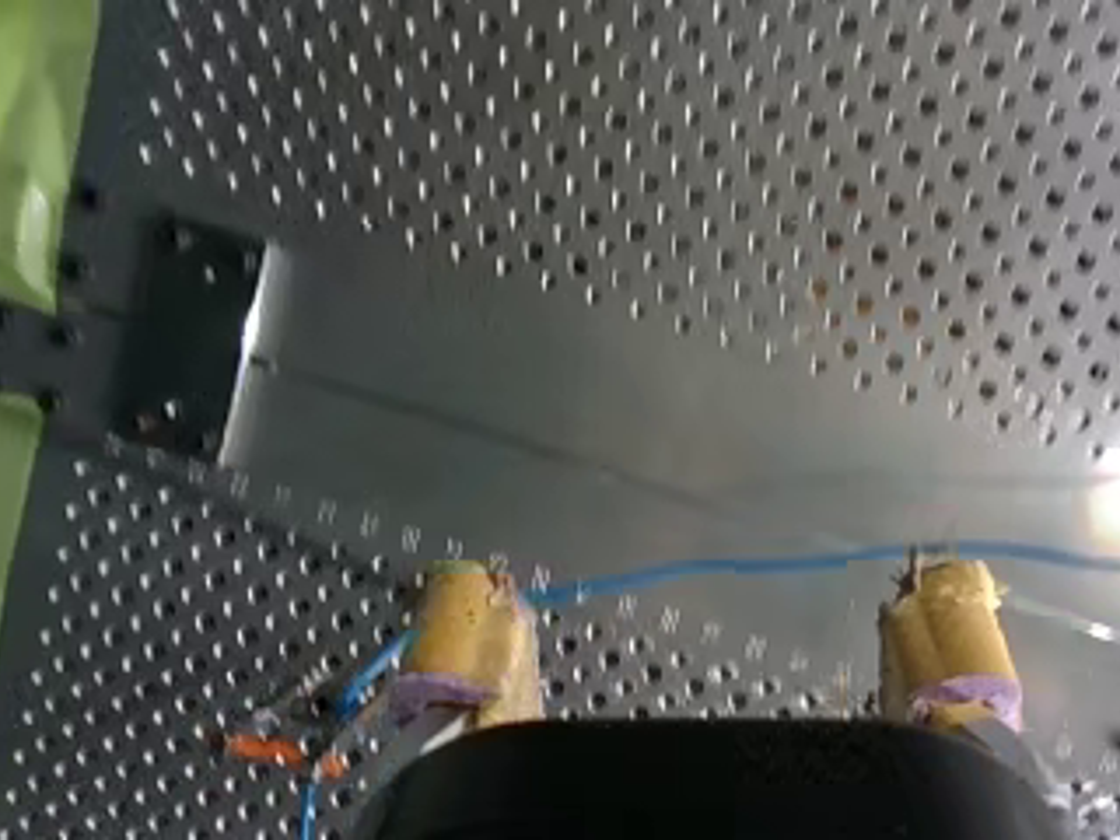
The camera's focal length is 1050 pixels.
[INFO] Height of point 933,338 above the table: 0.0 centimetres.
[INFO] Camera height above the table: 44.7 centimetres.
